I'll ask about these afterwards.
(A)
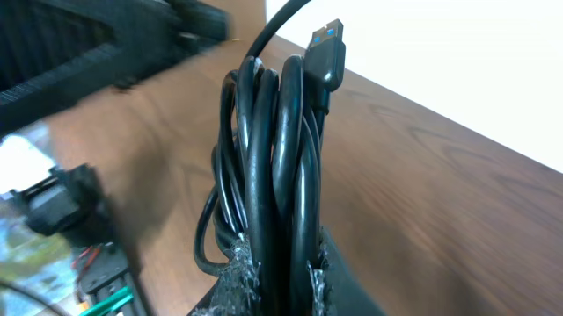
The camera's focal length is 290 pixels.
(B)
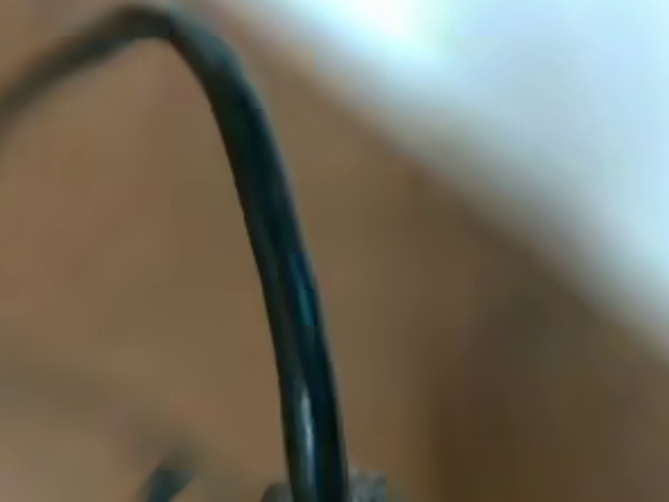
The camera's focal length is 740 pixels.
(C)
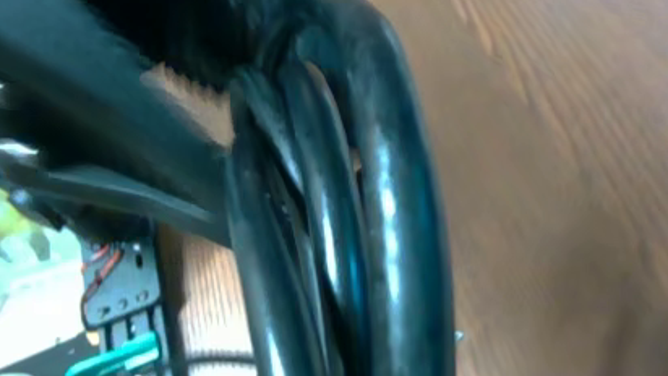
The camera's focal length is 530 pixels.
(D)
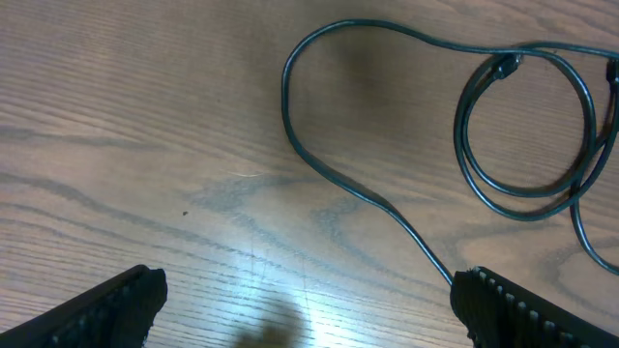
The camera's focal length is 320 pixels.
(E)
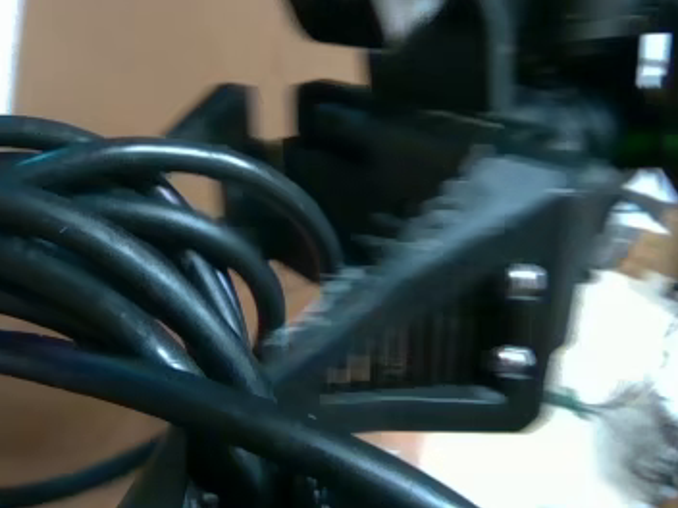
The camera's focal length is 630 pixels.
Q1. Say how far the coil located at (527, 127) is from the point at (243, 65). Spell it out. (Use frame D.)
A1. Twenty-seven centimetres

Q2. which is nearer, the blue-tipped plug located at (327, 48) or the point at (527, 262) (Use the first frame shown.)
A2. The blue-tipped plug located at (327, 48)

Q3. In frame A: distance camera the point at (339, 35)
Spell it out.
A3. Twelve centimetres

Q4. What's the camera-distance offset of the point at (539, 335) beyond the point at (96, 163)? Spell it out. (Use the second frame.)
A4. Seven centimetres

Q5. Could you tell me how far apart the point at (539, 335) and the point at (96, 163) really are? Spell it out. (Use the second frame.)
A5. Thirty-one centimetres

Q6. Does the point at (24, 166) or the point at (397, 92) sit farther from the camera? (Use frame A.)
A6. The point at (397, 92)

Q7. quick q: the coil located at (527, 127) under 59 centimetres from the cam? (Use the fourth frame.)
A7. Yes

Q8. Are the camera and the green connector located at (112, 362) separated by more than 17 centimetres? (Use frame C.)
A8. Yes

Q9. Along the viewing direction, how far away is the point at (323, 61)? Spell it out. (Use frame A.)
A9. Eleven centimetres

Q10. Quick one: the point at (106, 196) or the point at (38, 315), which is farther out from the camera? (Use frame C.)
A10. The point at (38, 315)

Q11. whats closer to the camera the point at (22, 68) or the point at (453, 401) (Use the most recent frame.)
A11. The point at (453, 401)

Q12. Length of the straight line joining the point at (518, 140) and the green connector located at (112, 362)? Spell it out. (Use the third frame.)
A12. Forty-one centimetres

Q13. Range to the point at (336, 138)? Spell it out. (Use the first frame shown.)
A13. Sixty-six centimetres

